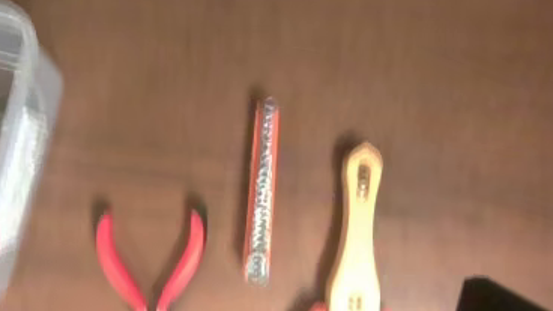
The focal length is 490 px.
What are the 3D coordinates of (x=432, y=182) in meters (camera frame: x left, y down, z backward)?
(-0.112, 0.019, -0.374)

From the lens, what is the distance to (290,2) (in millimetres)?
367

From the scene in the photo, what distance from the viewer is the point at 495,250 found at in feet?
1.24

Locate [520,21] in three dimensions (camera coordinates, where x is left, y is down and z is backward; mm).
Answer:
(-188, -104, -394)

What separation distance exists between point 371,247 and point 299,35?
16.1 cm

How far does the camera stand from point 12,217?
28.7 cm

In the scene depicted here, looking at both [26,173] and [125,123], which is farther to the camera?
[125,123]

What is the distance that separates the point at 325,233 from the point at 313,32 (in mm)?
149

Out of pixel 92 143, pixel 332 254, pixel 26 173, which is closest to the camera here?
pixel 26 173

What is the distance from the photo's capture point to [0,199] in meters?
0.24

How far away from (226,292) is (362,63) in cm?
19.4

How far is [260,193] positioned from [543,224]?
0.690 ft

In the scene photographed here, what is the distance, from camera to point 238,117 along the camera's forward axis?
0.35 metres

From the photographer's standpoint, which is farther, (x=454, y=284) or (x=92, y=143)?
(x=454, y=284)

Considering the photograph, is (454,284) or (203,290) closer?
(203,290)

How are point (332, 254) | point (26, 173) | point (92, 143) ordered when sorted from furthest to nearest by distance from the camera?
point (332, 254), point (92, 143), point (26, 173)

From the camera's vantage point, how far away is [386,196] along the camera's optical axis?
1.206 feet

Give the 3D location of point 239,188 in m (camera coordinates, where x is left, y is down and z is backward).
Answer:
(0.027, 0.023, -0.351)

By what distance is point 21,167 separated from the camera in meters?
0.27

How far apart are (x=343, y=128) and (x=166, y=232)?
0.15 metres

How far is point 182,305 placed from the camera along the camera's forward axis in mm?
340

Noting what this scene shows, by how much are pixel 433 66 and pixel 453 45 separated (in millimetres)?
23

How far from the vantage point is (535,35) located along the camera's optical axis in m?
0.40
